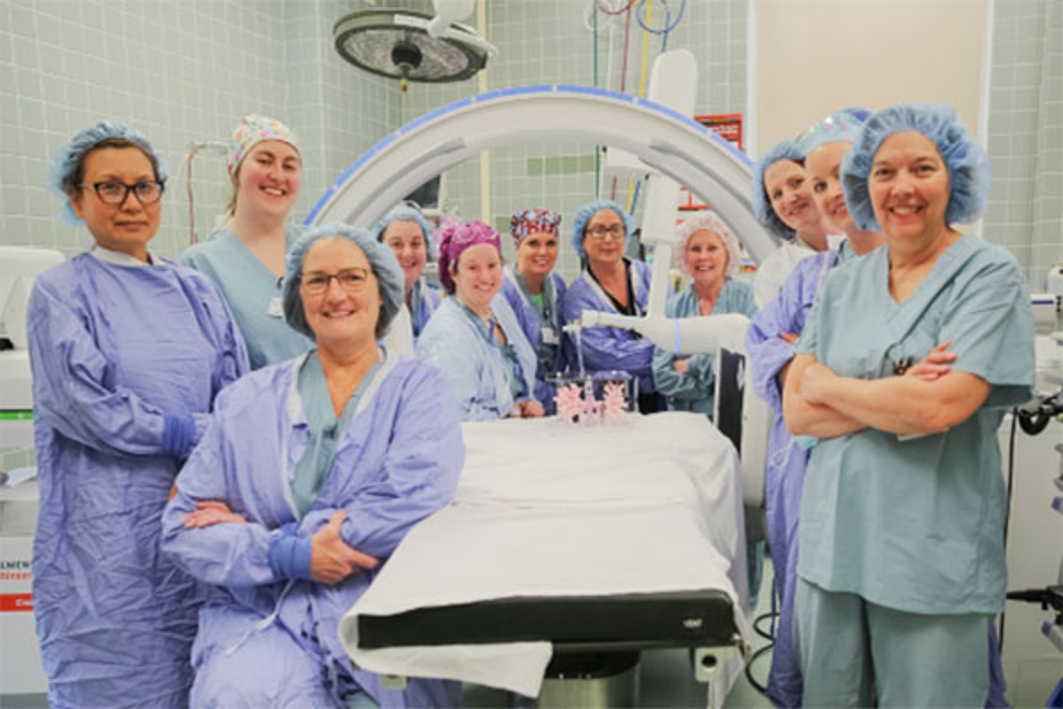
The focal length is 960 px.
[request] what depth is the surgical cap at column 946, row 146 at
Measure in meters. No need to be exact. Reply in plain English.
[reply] Maybe 1.6m.
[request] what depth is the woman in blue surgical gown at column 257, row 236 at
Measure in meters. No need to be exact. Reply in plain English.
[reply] Maybe 2.2m.
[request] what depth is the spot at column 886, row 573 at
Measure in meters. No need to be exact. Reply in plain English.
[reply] Maybe 1.6m.
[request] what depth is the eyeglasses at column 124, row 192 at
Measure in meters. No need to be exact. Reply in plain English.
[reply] Maybe 1.9m.
